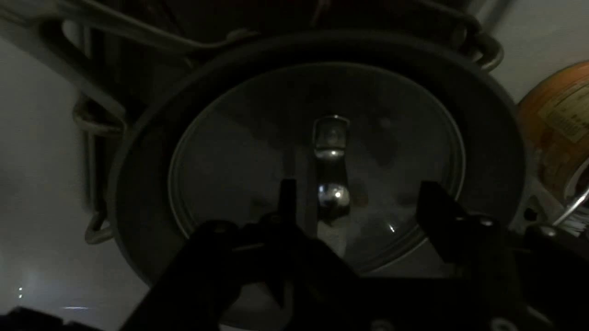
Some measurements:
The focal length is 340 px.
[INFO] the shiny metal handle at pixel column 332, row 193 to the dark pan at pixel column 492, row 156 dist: 3.2 inches
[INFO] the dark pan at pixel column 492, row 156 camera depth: 6.4 inches
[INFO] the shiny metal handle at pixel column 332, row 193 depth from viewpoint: 6.0 inches
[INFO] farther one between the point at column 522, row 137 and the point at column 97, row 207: the point at column 97, row 207
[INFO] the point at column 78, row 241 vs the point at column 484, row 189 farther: the point at column 78, row 241
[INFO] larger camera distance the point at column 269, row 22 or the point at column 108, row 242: the point at column 108, row 242
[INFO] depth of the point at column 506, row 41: 7.9 inches
